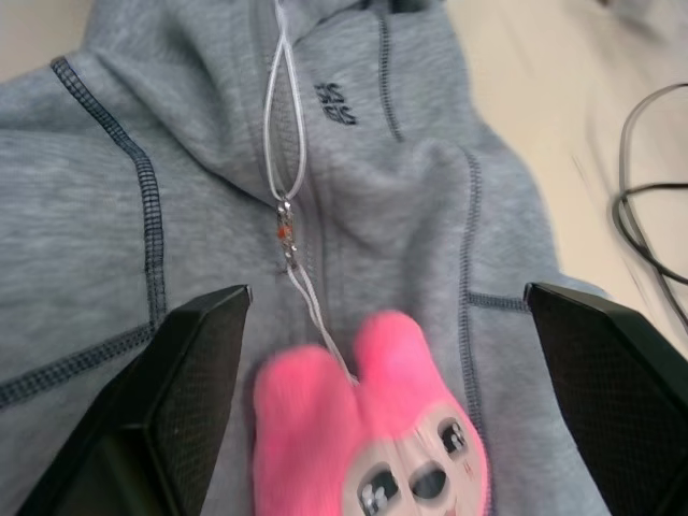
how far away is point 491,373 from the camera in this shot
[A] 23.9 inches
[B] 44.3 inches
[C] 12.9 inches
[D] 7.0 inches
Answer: [D]
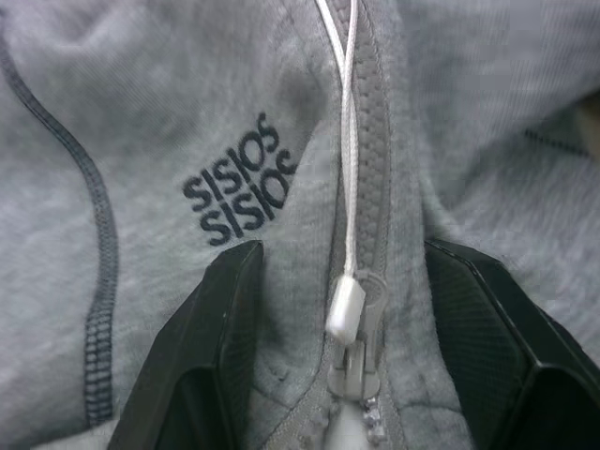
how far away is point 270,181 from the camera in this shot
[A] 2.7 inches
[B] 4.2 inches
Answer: [B]
